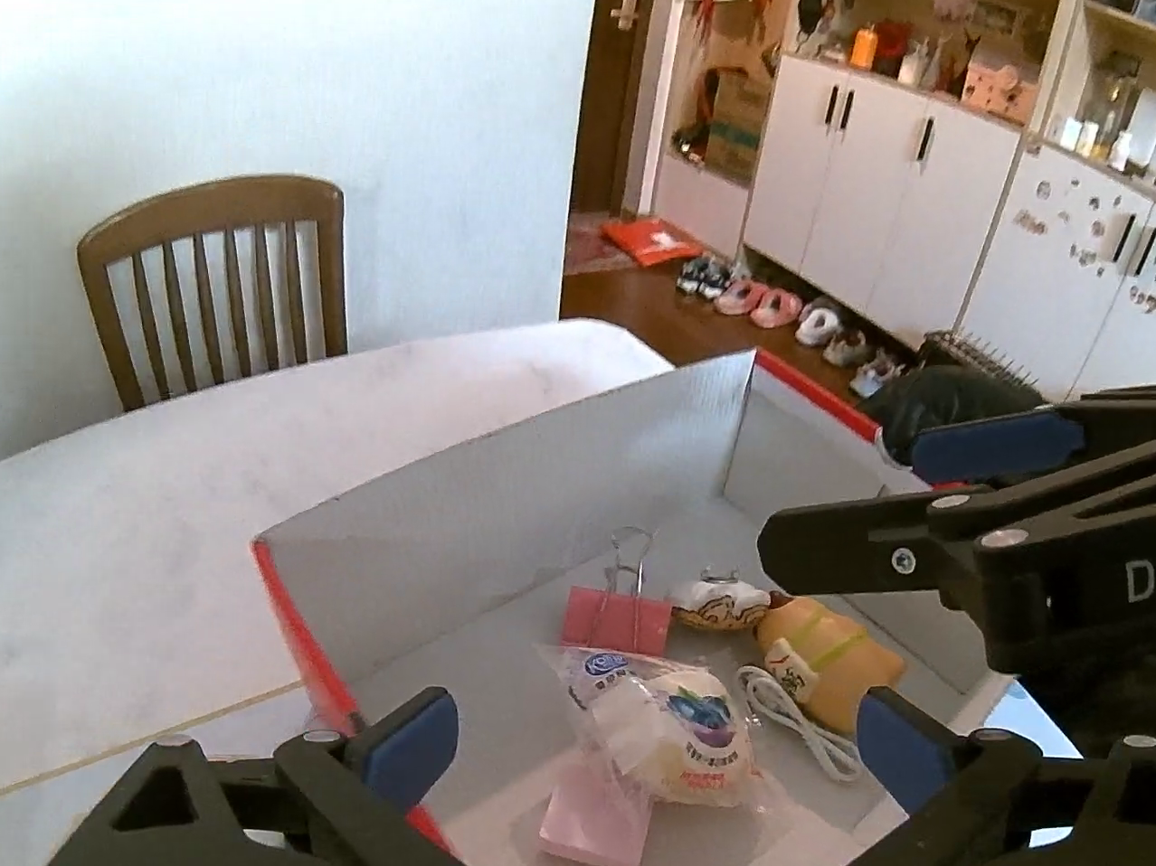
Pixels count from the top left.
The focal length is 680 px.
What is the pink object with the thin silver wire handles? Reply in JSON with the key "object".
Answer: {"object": "binder clip"}
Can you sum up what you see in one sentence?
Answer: An open box with red edges holds a few small items beside a white table, in a room with a wooden chair and white cabinets.
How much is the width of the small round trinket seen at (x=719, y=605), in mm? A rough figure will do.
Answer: Maybe 27 mm.
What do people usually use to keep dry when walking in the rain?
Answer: An umbrella or raincoat
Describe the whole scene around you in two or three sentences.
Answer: My black and blue gripper fingers are over an open, grey-lined box containing a few small items, including a wrapped snack and a white cord. Next to it is a pale table with a wooden chair against the wall. Further back, a row of shoes lies on the wooden floor in front of white cabinets with black handles.
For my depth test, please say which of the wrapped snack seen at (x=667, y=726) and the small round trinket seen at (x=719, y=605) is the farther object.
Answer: I think the small round trinket.
